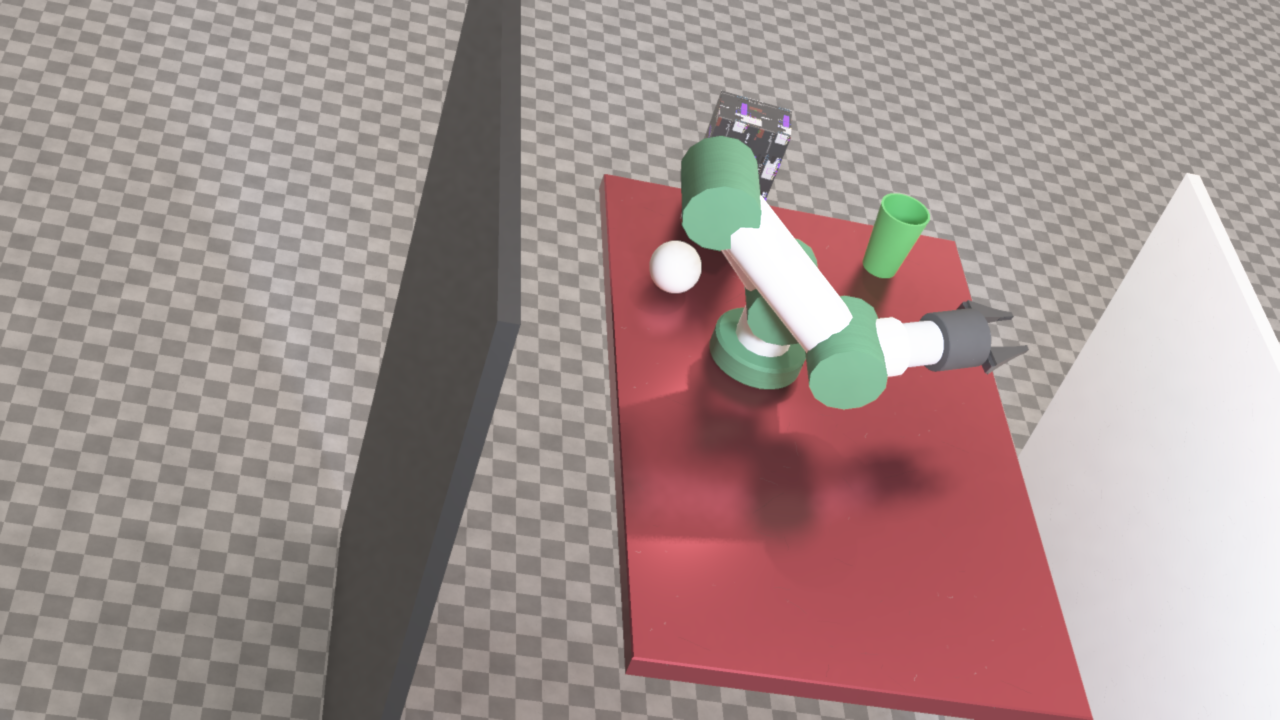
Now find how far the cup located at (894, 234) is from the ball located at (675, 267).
It's about 33 cm.
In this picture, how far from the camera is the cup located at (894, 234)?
236 cm or so.
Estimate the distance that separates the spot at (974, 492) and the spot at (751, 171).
Around 48 cm.
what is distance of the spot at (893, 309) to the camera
I'd say 237 cm.
